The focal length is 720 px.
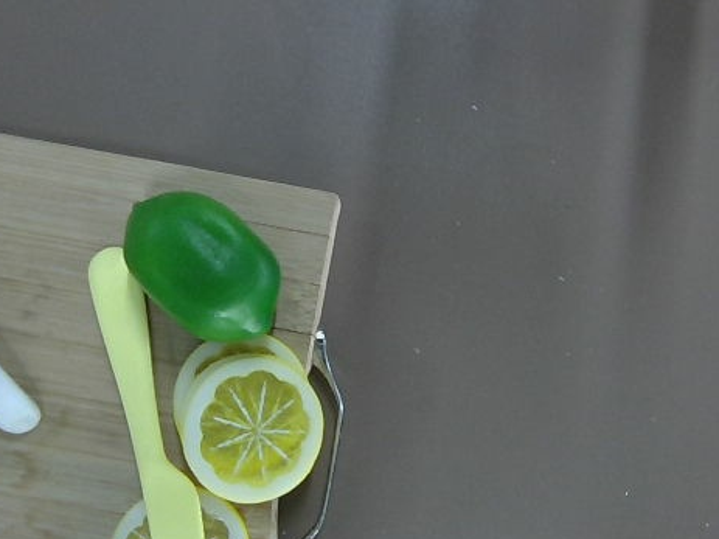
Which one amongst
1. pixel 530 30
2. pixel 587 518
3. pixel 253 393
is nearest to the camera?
pixel 253 393

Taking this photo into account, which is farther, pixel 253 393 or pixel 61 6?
pixel 61 6

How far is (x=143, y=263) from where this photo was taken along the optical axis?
0.920ft

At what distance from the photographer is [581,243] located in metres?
0.336

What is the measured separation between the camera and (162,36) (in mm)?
350

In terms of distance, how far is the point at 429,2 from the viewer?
35.2 centimetres

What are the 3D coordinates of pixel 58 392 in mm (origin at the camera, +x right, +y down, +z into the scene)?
(-130, 53, 313)

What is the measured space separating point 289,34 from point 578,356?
8.08 inches

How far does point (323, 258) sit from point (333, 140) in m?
0.061

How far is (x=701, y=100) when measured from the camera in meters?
0.345

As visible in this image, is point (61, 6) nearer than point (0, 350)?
No

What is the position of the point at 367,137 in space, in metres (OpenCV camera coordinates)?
(0.004, -0.063, 0.343)

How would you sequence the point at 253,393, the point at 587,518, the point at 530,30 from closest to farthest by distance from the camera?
1. the point at 253,393
2. the point at 587,518
3. the point at 530,30

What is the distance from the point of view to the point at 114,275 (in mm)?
310

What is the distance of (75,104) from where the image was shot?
0.345m

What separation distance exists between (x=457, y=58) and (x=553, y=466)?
198 millimetres

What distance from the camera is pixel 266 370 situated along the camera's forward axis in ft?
0.975

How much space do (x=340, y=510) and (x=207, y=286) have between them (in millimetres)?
122

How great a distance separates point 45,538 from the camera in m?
0.304

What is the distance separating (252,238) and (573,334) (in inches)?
6.10

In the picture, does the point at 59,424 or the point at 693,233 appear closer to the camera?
the point at 59,424

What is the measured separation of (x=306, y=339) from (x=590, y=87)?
182mm

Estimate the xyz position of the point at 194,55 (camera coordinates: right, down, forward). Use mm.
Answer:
(-79, -103, 348)
